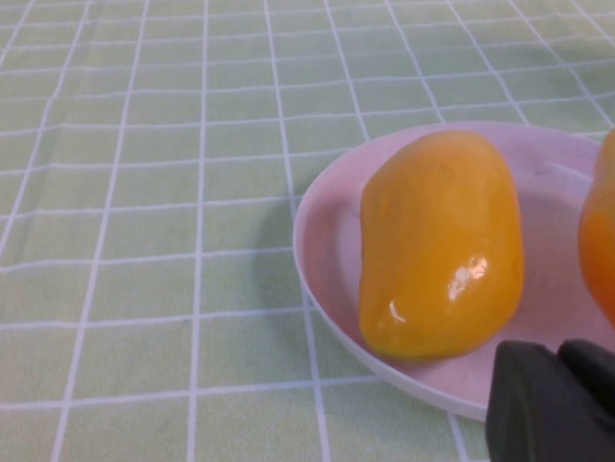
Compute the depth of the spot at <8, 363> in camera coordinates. 26.7cm.
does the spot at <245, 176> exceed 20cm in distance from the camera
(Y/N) Y.
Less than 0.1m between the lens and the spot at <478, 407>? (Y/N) N.
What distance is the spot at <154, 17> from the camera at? 53.3cm.
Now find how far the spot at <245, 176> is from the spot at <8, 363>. 15.6cm.
